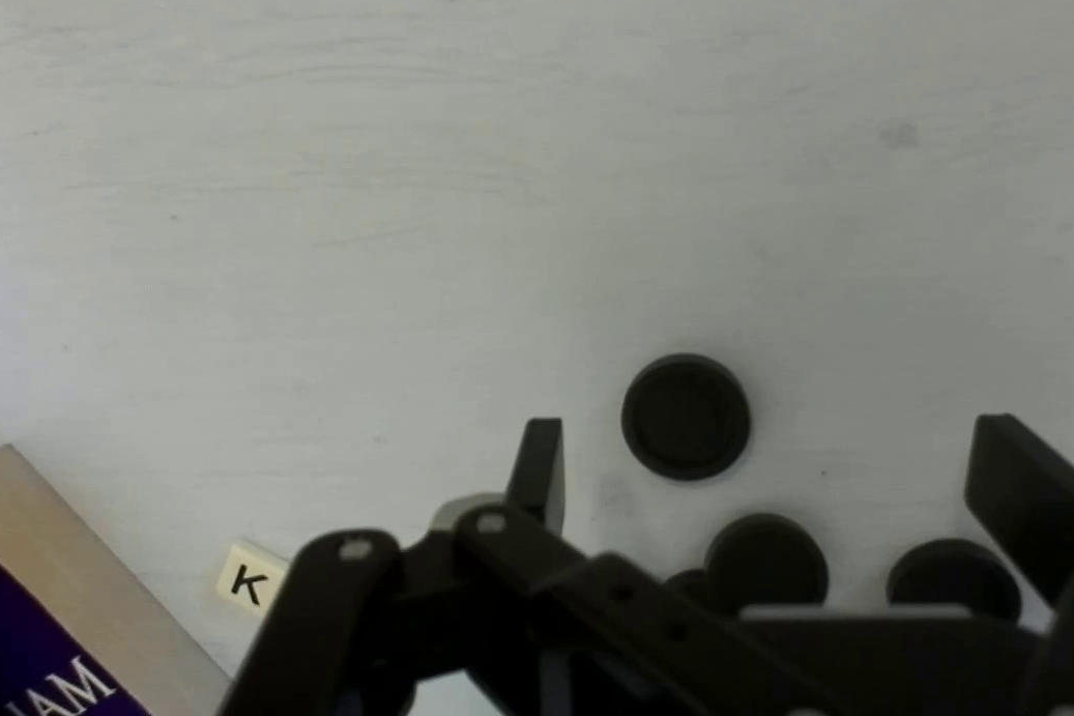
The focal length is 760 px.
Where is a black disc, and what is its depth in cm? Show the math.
Position in the image: (687, 406)
Endpoints: (621, 417), (749, 417)
Span in the image = 749 - 621 = 128 px
Physical span ≈ 3.1 cm
Distance = focal length * physical span / span in the image = 760 * 3.1 / 128 = 18.4 cm
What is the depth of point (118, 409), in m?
0.214
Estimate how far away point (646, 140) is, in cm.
17.1
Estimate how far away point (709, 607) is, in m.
0.193
